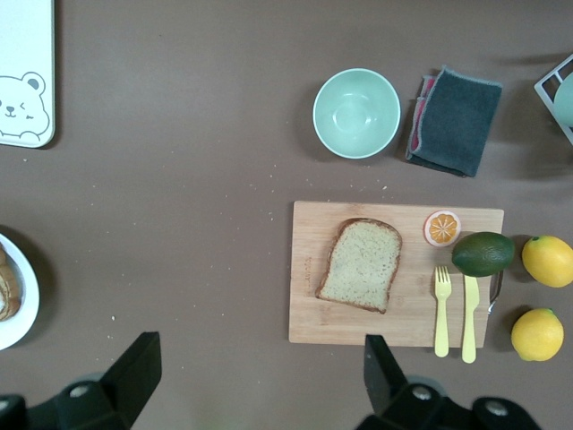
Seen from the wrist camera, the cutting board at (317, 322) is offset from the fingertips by 2.4 inches to the right.
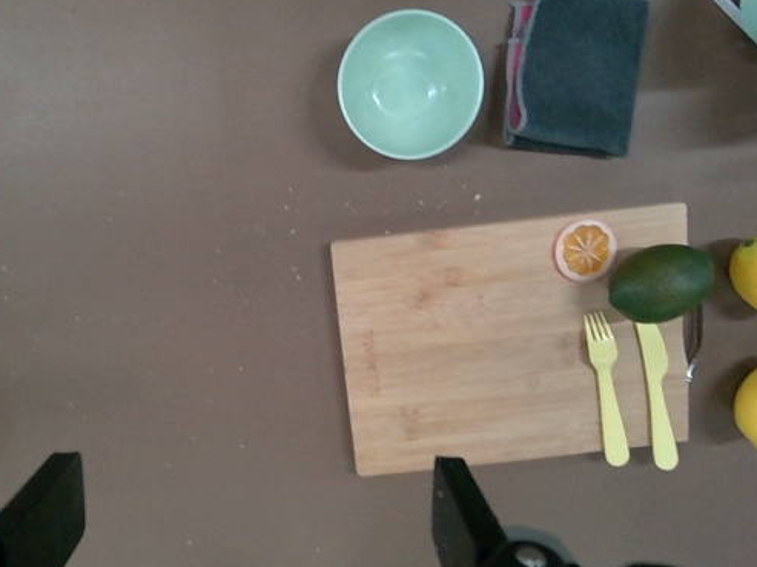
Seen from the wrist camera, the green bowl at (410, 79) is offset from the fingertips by 4.3 inches to the right.
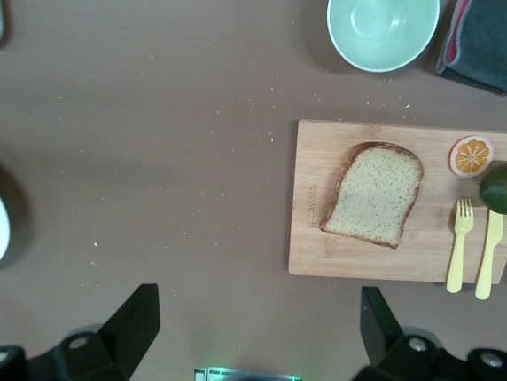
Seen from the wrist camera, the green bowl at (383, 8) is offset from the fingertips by 5.0 inches to the right.
